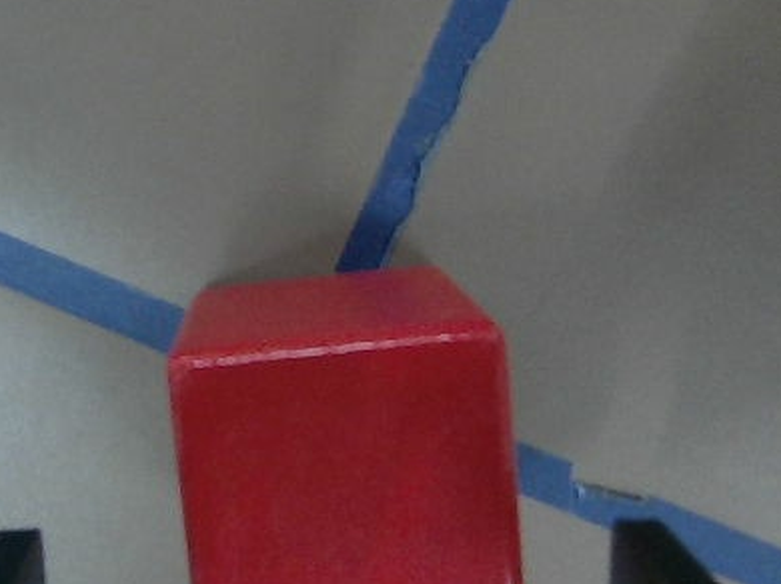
In the gripper's frame of reference, is the red block near (343, 401) up or down from the jaws' axis, and how much?
3.3 centimetres up in the wrist view.
